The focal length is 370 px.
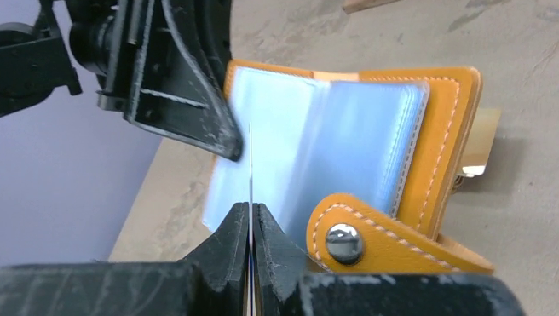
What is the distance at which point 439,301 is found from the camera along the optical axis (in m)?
0.033

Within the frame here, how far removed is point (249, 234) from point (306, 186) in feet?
0.176

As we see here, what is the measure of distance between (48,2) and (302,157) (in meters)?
0.227

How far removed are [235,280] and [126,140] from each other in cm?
70.5

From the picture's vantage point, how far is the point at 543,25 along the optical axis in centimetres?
31.2

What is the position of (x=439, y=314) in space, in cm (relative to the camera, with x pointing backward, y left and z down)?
(-3.2, -1.4, 1.3)

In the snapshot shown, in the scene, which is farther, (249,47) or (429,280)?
(249,47)

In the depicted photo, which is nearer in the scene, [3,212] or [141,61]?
[141,61]

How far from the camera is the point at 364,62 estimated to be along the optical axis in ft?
1.423

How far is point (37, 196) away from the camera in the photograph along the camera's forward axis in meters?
0.608

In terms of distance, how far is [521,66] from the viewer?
1.016 ft

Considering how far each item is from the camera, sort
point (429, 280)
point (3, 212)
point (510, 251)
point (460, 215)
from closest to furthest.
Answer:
point (429, 280)
point (510, 251)
point (460, 215)
point (3, 212)

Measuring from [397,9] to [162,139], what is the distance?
484 mm

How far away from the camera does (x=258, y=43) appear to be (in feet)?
2.058

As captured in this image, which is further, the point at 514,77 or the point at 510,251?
the point at 514,77

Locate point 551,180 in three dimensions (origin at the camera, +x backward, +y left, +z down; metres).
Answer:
(-0.261, -0.185, 0.015)

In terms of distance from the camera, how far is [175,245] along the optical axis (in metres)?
0.530

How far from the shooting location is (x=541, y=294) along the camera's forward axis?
0.238 metres

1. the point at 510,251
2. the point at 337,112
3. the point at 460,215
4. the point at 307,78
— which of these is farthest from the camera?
the point at 460,215

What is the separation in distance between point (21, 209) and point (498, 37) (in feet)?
2.311

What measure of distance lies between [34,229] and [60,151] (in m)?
0.140

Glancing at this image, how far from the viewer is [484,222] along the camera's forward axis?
0.909 ft

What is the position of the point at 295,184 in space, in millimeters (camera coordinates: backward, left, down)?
(-163, -7, 11)
